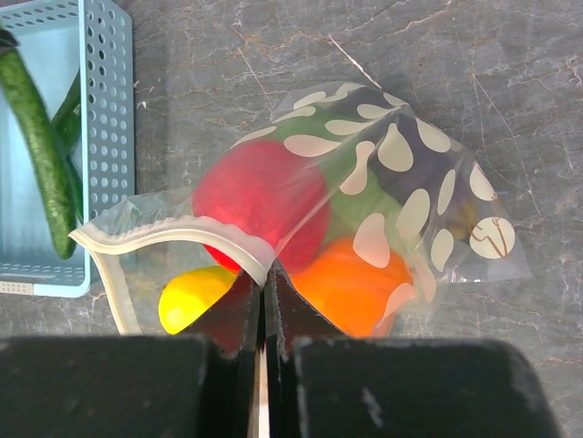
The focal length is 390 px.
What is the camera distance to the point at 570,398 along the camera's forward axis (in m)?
0.33

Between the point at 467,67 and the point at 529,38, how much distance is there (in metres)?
0.05

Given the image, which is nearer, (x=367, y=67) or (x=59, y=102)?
(x=367, y=67)

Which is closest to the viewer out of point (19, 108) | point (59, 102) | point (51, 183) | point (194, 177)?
point (19, 108)

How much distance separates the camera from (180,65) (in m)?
0.40

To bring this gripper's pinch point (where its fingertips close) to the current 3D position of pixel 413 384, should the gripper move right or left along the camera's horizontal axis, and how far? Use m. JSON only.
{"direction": "right", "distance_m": 0.021}

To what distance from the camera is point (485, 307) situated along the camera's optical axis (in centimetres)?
34.2

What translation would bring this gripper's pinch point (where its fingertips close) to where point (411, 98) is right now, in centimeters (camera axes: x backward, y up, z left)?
(-20.1, 12.2, -11.5)

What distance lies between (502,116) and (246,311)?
0.32 meters

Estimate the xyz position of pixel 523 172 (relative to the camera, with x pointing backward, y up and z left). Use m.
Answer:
(-0.332, 0.038, -0.189)

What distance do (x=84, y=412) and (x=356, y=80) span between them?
0.37 metres

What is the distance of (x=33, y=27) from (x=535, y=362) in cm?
59.9

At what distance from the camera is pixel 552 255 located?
32.9 centimetres

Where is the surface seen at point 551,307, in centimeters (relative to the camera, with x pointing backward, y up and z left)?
(-33.0, -7.1, -21.0)

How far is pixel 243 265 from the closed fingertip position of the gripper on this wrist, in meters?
0.02

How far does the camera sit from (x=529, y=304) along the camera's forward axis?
0.33 metres

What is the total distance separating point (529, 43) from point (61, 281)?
457 millimetres

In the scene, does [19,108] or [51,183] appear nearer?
[19,108]

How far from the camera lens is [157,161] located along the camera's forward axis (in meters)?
0.41

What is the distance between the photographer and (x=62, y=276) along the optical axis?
0.37 metres

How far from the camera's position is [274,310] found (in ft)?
0.31

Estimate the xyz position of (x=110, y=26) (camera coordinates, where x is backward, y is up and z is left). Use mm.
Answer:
(-369, 186, 175)

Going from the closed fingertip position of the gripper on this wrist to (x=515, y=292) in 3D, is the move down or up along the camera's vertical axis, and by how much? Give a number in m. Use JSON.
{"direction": "down", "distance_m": 0.044}

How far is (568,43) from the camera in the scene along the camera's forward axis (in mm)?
322

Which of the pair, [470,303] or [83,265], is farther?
[83,265]

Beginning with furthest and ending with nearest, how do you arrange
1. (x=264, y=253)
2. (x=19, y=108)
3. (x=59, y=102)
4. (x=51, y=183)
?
1. (x=59, y=102)
2. (x=51, y=183)
3. (x=19, y=108)
4. (x=264, y=253)
